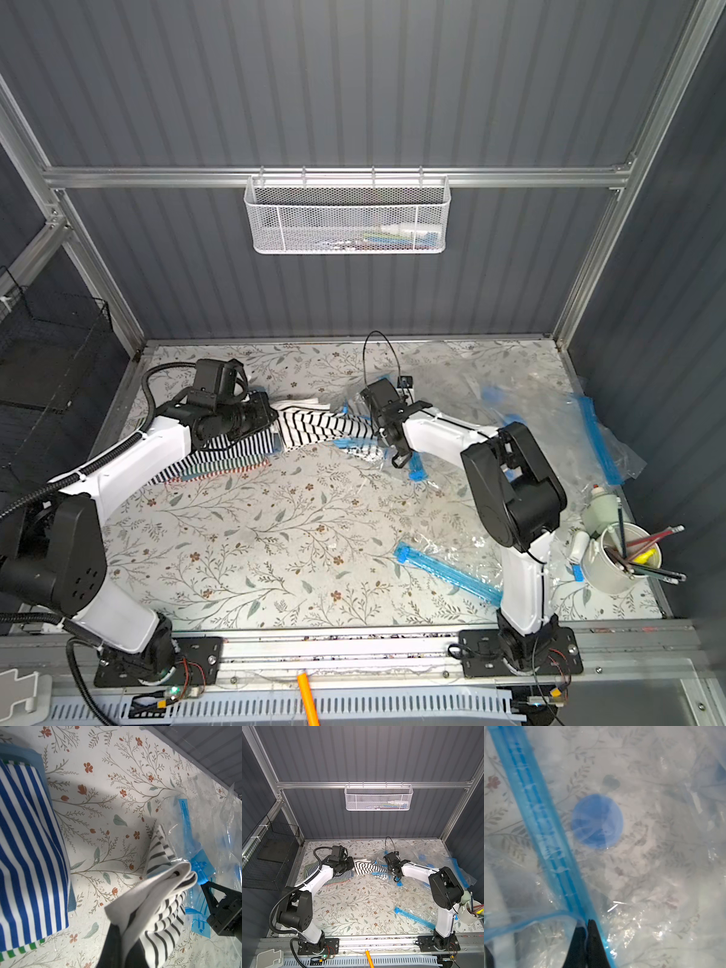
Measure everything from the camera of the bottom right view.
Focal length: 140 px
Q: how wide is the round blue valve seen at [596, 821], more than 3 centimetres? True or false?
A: true
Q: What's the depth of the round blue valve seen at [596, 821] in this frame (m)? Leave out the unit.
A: 0.151
